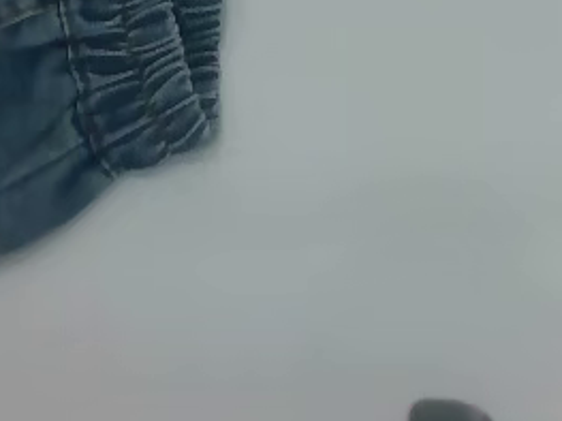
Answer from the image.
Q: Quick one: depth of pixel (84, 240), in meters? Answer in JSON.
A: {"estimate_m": 0.460}
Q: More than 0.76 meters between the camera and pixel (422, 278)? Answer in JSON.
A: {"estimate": false}
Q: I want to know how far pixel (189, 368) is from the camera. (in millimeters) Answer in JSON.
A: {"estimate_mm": 434}
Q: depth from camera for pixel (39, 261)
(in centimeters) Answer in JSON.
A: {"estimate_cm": 45.8}
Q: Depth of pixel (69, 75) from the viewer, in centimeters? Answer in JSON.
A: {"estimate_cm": 48.6}
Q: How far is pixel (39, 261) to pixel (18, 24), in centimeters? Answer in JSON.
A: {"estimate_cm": 9.9}
